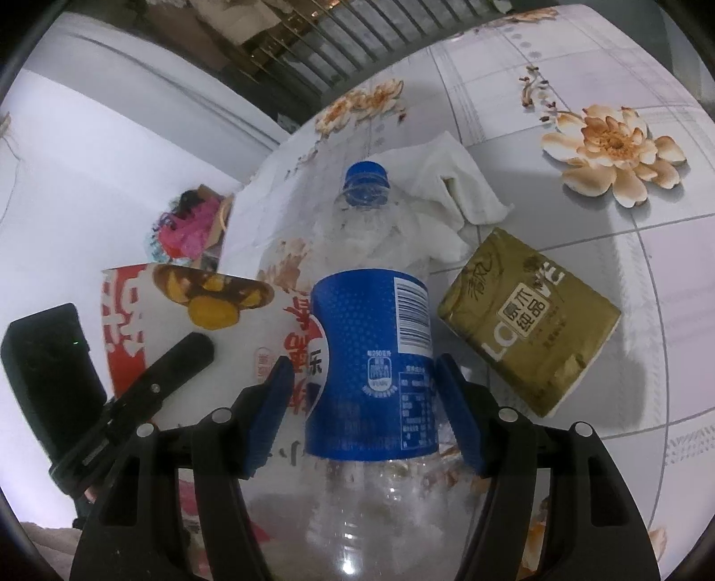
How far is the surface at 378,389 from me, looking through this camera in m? 0.097
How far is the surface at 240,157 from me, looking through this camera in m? 1.161
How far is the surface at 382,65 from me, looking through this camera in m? 1.524
